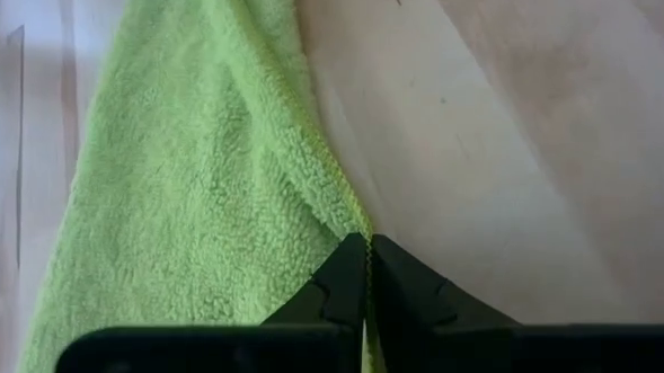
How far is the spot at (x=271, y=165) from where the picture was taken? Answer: I'd say 13.1 cm.
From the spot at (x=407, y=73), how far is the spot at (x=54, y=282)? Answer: Roughly 16.9 cm.
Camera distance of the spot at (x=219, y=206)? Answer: Its depth is about 13.6 cm.
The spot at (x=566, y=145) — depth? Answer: Close to 10.3 cm.
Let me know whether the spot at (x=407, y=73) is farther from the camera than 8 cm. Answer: Yes
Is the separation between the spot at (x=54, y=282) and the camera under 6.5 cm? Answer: No
